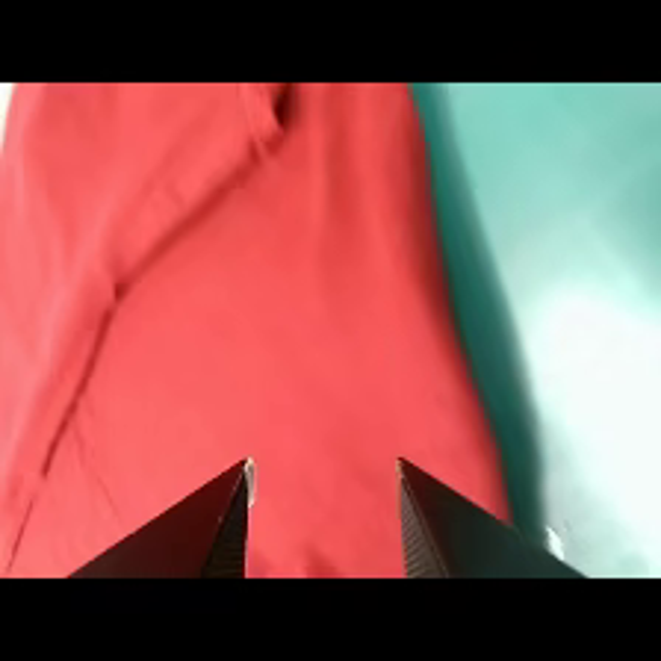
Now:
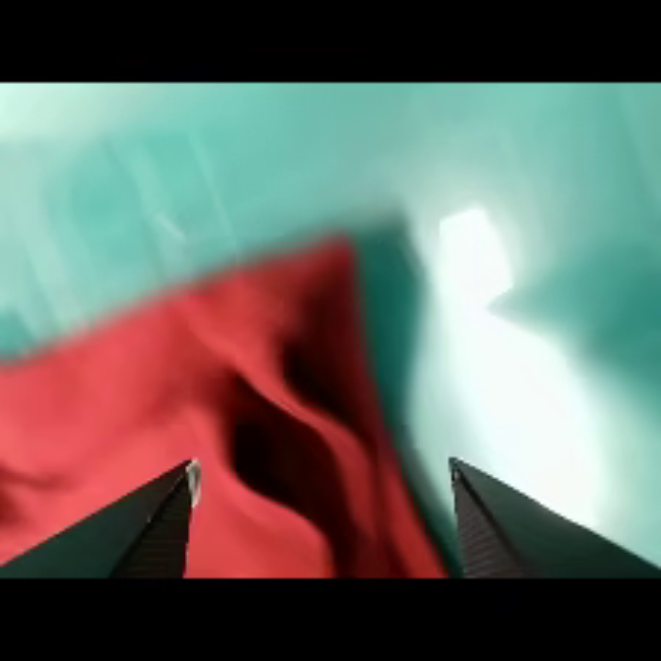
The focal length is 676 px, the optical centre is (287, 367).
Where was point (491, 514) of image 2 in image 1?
on the gripper
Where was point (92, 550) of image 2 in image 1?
on the gripper
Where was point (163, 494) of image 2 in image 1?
on the gripper
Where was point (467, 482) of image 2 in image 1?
on the gripper
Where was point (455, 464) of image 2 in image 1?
on the gripper
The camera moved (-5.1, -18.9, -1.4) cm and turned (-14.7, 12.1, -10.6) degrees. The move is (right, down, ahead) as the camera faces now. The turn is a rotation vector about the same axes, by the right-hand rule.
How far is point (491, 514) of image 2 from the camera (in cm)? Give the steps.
Same point in image 1: it moves with the camera, so can't triangulate
Depth ≈ 15.7 cm
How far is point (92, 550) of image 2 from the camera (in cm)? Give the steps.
Same point in image 1: it moves with the camera, so can't triangulate
Depth ≈ 14.0 cm
